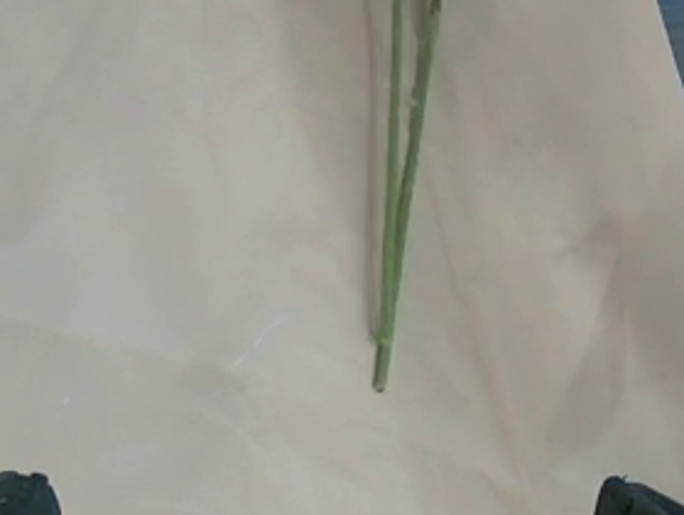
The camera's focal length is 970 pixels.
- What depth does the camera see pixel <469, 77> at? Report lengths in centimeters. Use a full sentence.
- Pixel <469, 77> is at a depth of 51.3 centimeters.
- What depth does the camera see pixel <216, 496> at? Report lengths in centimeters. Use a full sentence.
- Pixel <216, 496> is at a depth of 36.4 centimeters.
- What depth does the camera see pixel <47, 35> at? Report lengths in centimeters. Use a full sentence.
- Pixel <47, 35> is at a depth of 35.8 centimeters.
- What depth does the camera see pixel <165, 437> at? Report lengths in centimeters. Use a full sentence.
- Pixel <165, 437> is at a depth of 35.5 centimeters.
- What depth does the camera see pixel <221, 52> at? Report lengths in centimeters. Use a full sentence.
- Pixel <221, 52> is at a depth of 40.9 centimeters.
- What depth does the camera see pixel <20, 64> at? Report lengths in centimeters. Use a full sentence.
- Pixel <20, 64> is at a depth of 34.9 centimeters.
